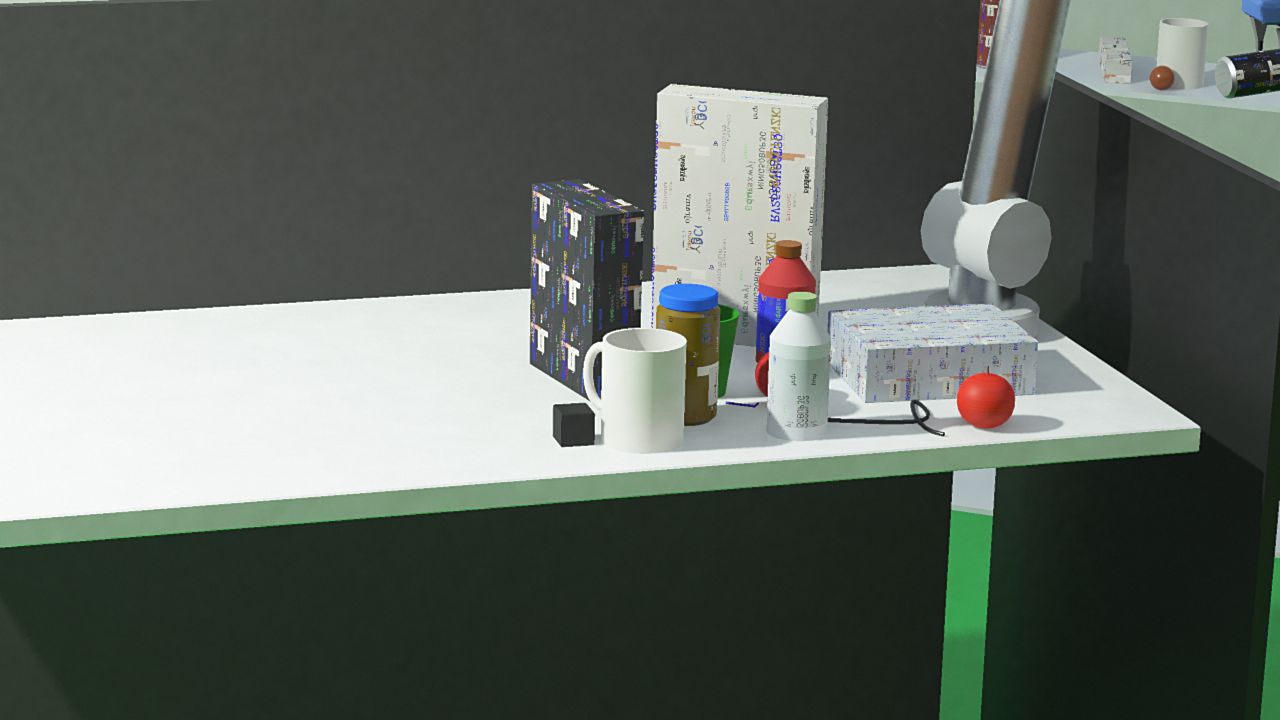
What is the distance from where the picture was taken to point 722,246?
145.78 inches

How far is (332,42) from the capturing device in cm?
377.5

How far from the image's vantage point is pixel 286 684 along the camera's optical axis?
3995 mm

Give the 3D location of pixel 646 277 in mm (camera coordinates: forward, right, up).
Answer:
(3981, 8, 103)

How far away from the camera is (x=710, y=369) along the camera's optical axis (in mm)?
3424

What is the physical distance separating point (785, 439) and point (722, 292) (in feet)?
1.187

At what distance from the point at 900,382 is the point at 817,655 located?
2.529ft

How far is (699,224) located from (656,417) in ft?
1.408

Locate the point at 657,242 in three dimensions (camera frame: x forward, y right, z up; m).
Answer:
(3.725, 0.020, 0.137)

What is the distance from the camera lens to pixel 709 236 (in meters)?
3.704

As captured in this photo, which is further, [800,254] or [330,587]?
[330,587]

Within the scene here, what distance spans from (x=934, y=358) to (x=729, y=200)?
325 mm

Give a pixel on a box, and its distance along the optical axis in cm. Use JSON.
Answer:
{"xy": [928, 350], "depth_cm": 352.9}

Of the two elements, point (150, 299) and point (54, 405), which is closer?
point (54, 405)

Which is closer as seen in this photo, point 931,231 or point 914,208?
point 931,231

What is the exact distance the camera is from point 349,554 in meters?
3.970

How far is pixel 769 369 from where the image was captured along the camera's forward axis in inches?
133.99

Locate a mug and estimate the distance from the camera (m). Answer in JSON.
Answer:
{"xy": [640, 389], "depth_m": 3.326}

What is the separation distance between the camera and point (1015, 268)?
374.2 centimetres
